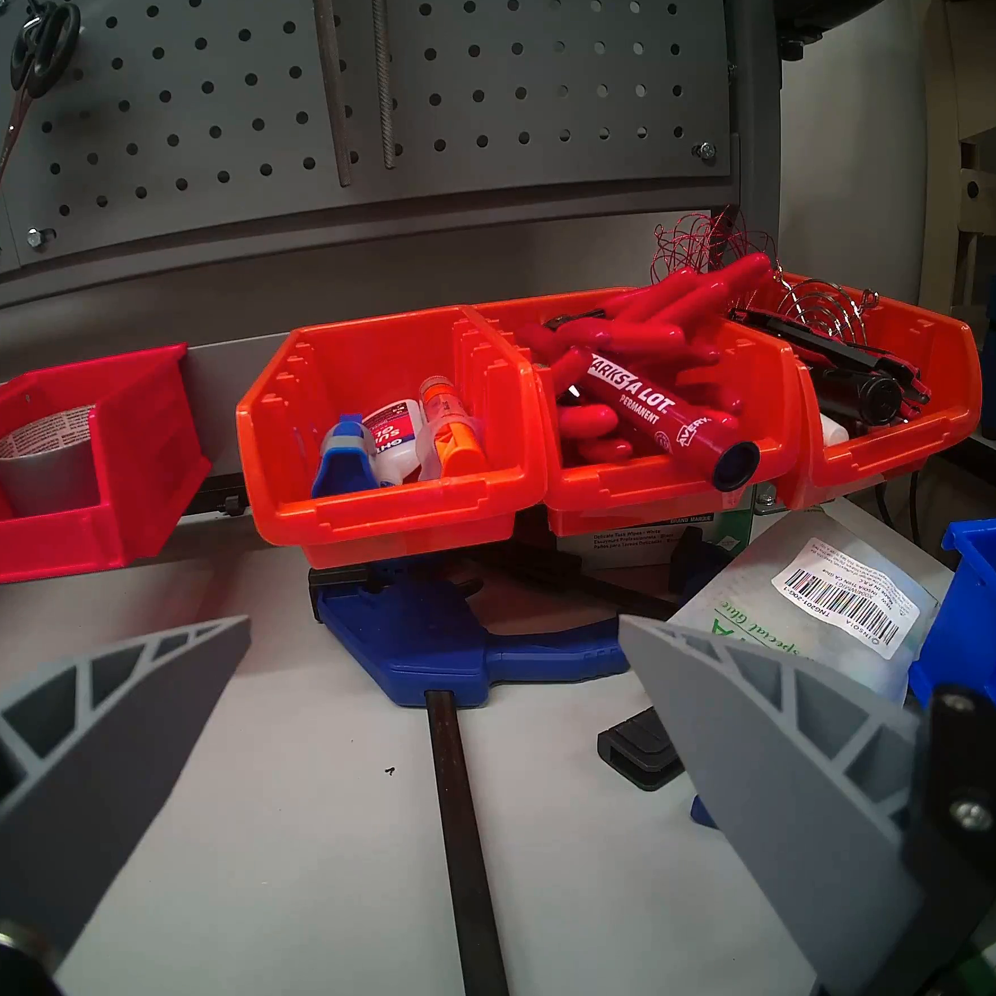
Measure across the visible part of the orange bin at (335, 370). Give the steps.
Actual size: about 10.2 cm
Edge pixels: (241, 459), (540, 413)
Size in the image = sqrt((540 - 241)^2 + (459 - 413)^2) = 303 px
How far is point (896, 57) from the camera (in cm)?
38.9
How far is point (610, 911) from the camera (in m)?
0.163
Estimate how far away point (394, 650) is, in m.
0.259
